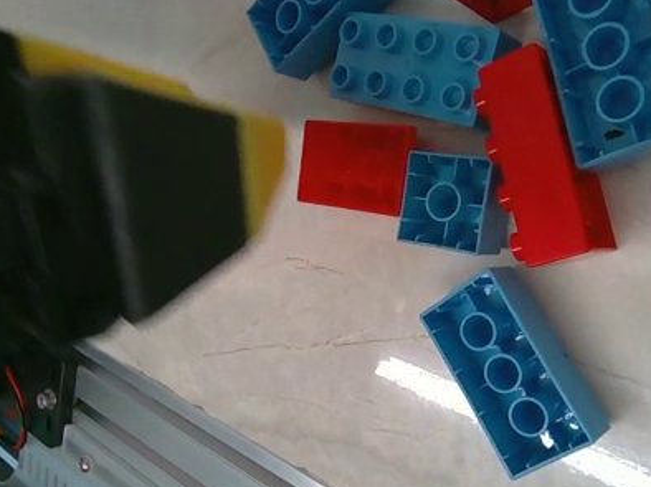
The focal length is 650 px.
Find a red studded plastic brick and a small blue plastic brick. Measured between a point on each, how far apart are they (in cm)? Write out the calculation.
Red studded plastic brick: pixel (555, 200), depth ≈ 18.7 cm
Small blue plastic brick: pixel (408, 65), depth ≈ 22.7 cm
Offset across the image ≈ 6.6 cm
Depth offset = 22.7 − 18.7 = 4.0 cm
Distance = √(offset across the image² + depth offset²) = √(6.6² + 4.0²) = 7.7 cm
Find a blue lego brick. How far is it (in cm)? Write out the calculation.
Position in the image: (537, 410)
Opposite edges: (467, 285), (563, 455)
Size in pixels = √((563 − 467)² + (455 − 285)²) = 195 px
Physical size ≈ 6.3 cm
Depth = focal length × physical size / size in pixels = 650 × 6.3 / 195 = 21.0 cm
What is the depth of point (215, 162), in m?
0.157
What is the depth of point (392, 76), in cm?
23.1
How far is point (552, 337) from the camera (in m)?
0.214
